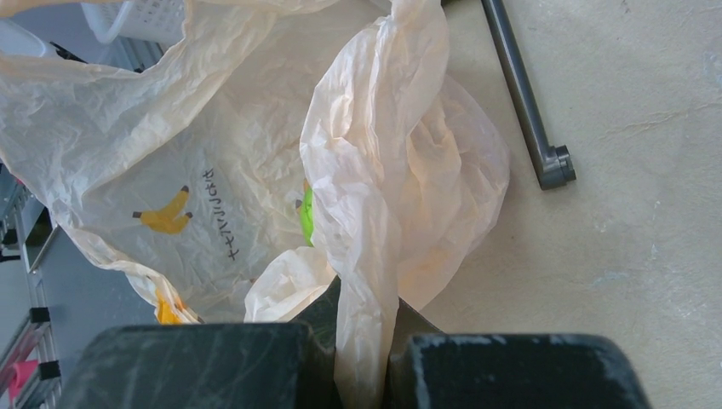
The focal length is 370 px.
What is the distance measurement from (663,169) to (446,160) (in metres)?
0.150

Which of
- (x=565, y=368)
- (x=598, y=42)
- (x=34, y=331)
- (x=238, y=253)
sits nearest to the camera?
(x=565, y=368)

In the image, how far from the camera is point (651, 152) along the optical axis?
0.222 metres

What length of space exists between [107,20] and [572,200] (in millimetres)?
525

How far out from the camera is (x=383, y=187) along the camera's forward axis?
0.100m

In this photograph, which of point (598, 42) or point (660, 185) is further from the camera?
point (598, 42)

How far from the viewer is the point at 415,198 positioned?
0.153m

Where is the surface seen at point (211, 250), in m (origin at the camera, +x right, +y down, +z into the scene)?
(-0.124, 0.033, 0.293)

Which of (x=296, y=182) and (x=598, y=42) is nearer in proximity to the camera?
(x=598, y=42)

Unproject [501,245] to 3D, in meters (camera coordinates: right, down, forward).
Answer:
(0.095, 0.026, 0.264)

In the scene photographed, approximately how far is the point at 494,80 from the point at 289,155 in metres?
0.177

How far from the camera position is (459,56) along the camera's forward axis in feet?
0.964

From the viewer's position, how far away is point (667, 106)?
0.721 ft

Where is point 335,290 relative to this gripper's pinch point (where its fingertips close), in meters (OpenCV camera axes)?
(-0.008, -0.003, -0.042)

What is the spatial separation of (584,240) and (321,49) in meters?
0.241

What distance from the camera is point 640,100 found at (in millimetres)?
227

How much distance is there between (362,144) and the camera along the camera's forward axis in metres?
0.107

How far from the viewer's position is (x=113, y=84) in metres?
0.237

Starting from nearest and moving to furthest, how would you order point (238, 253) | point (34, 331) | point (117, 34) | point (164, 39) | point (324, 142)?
1. point (324, 142)
2. point (238, 253)
3. point (117, 34)
4. point (164, 39)
5. point (34, 331)

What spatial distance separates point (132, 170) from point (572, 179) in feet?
0.963

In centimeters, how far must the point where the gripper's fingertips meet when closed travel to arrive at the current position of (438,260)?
4.7

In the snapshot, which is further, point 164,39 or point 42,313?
point 42,313

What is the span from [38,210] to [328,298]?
0.907 metres

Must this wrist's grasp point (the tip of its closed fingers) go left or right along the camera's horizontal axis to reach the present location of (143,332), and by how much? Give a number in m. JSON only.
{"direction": "left", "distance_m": 0.019}

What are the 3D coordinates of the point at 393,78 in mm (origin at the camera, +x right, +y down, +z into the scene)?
(8, -41, 116)

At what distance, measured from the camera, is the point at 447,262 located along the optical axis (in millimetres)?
183

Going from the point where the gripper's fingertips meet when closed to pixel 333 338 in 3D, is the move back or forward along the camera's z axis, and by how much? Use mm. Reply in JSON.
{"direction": "back", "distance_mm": 75}
